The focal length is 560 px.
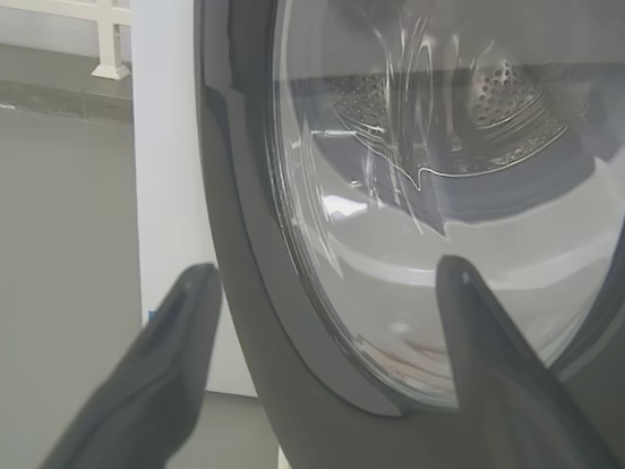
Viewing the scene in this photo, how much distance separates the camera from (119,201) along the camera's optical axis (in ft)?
3.54

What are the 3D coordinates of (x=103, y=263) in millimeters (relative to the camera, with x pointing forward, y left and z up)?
(918, 331, -45)

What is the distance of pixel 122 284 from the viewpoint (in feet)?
2.87

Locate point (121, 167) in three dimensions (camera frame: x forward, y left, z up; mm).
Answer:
(1201, 399, 143)

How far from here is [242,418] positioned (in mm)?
695

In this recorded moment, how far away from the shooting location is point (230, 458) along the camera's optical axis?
0.65m

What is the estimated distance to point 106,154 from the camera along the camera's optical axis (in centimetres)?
123.9

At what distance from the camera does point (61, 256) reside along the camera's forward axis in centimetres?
92.3

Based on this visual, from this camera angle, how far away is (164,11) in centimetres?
45.9

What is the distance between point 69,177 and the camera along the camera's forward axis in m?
1.14

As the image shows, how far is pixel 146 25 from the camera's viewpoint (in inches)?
18.38
